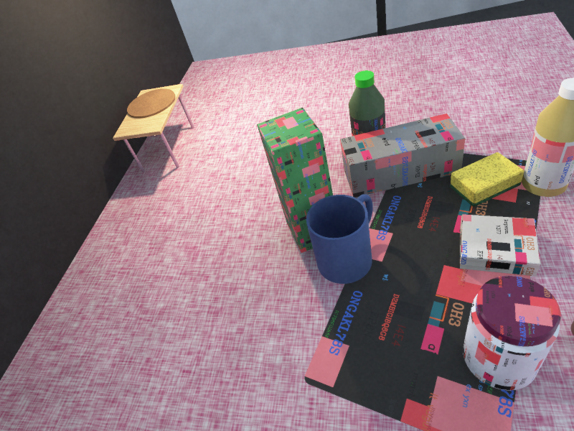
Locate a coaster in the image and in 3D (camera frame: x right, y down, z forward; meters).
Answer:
(151, 103), at (-0.279, -0.229, 0.850)

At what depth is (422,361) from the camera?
0.486 meters

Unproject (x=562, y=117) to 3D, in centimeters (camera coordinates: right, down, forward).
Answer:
(35.1, -12.5, 53.0)

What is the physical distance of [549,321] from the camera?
1.227 ft

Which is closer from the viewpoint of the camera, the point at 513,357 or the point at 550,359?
the point at 513,357

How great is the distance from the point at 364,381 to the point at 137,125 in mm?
621

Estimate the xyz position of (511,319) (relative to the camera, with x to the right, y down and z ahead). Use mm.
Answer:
(207, 96, 383)

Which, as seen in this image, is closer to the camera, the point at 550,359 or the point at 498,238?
the point at 550,359

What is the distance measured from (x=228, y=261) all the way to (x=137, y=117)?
0.378 meters

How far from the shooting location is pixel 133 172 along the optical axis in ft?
2.885

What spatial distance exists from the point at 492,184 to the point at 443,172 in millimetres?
84

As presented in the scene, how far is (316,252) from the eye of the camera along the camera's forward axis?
1.837 ft

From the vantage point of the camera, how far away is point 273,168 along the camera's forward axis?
55.0cm

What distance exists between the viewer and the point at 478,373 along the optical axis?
446 mm

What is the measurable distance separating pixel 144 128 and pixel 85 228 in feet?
0.708

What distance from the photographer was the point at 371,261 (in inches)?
23.18

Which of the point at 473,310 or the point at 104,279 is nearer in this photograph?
the point at 473,310

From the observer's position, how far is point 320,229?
597 millimetres
